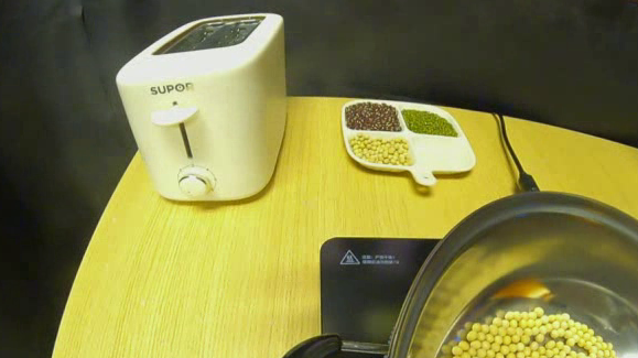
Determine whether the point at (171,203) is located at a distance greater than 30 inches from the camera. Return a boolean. false
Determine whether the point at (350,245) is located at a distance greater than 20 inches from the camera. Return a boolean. false
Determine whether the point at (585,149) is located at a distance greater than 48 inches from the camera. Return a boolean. false
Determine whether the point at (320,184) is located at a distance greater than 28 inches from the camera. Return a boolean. false
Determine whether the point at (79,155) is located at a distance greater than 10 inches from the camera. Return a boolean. true
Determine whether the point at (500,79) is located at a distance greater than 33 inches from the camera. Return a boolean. false
